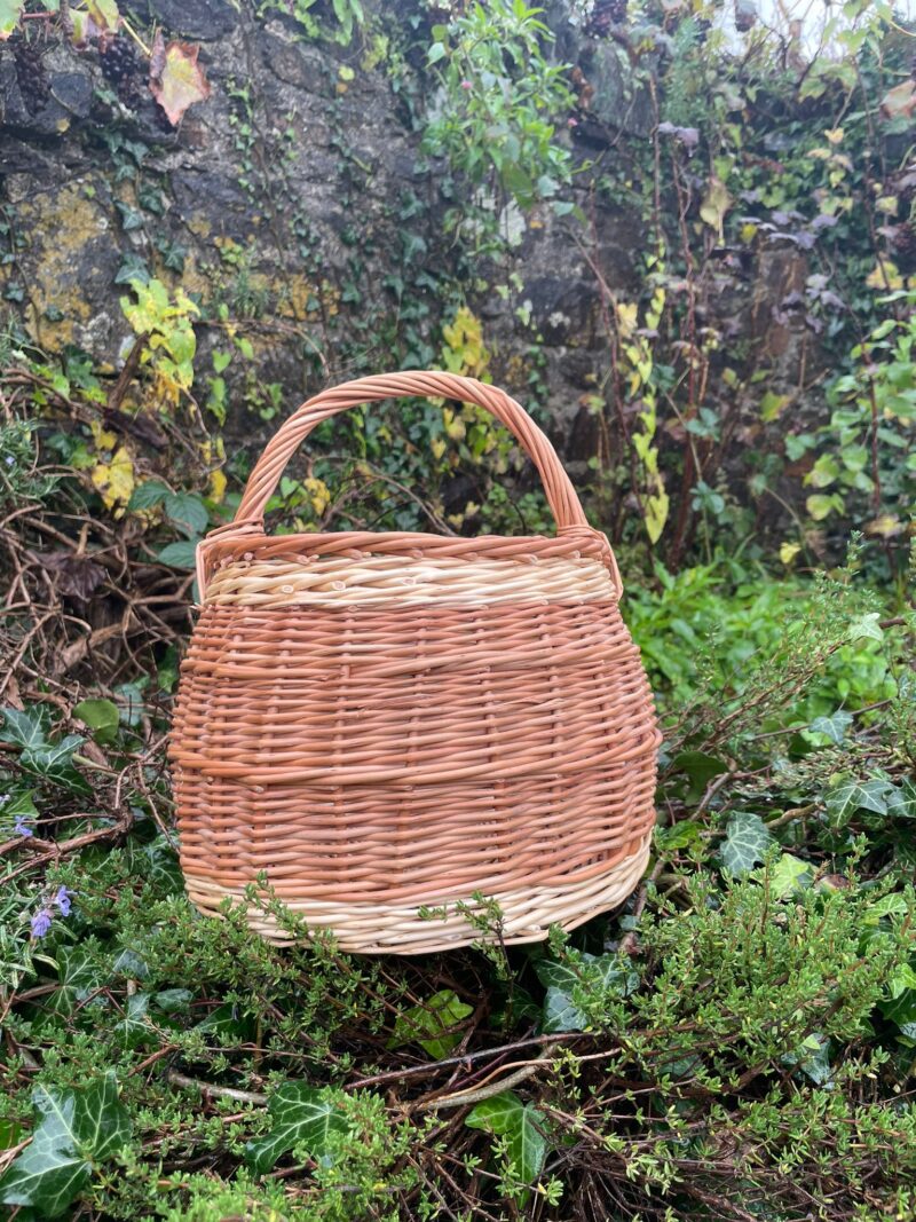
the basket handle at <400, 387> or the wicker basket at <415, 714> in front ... The wicker basket.
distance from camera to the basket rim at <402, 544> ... 0.737 meters.
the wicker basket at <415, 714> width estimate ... 0.357 meters.
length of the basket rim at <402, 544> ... 0.286 meters.
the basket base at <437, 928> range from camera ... 0.693 meters.
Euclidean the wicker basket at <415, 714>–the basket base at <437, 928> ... 0.136 meters.
